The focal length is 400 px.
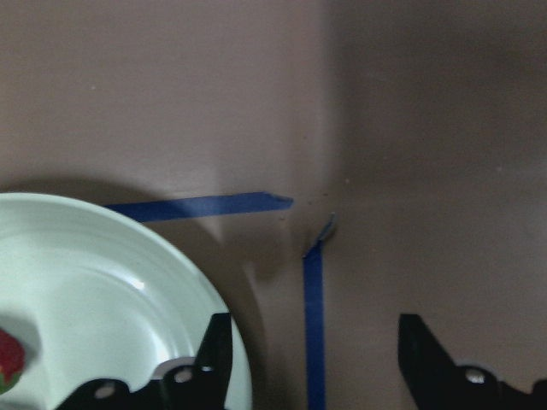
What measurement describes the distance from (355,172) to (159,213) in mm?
101

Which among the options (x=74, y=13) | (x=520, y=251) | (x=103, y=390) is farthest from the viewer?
(x=520, y=251)

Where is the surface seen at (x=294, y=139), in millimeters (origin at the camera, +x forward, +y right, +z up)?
(196, 7, 32)

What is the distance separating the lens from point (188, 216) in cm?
20.2

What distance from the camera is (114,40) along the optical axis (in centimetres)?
18.5

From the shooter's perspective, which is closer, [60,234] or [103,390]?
[103,390]

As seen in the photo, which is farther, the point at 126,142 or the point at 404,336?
the point at 126,142

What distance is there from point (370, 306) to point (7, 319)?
188 mm

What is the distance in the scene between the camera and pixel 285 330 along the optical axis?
21.1cm

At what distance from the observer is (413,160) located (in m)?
0.200

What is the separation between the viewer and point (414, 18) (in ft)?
0.610

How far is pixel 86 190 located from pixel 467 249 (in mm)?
196

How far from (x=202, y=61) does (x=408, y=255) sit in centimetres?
14.1

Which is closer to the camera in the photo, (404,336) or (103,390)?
(103,390)

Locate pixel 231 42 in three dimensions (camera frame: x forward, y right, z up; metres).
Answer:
(0.186, -0.023, 0.076)

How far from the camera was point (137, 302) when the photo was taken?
0.674ft

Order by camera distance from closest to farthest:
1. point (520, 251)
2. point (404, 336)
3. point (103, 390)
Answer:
point (103, 390) < point (404, 336) < point (520, 251)

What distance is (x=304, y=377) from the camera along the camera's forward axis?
0.218 metres

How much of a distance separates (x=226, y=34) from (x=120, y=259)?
120 millimetres

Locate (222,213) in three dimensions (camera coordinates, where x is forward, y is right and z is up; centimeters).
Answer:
(20.2, -2.9, -0.4)

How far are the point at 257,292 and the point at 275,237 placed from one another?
0.030 m

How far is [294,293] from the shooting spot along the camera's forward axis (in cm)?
20.8

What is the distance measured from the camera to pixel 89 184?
0.196 m
